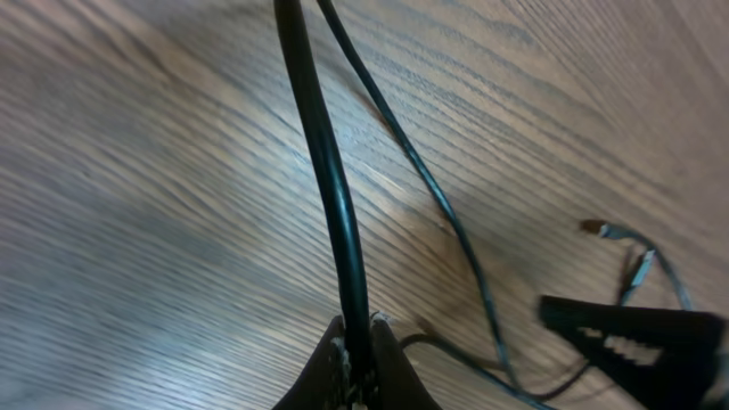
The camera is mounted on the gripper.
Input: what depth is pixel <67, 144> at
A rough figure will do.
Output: 15 cm.
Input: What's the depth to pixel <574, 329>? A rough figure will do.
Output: 20 cm.
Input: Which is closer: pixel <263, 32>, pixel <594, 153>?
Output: Pixel <263, 32>.
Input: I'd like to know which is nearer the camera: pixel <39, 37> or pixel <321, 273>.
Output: Pixel <39, 37>.
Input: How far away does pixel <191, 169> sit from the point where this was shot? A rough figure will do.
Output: 17 cm.
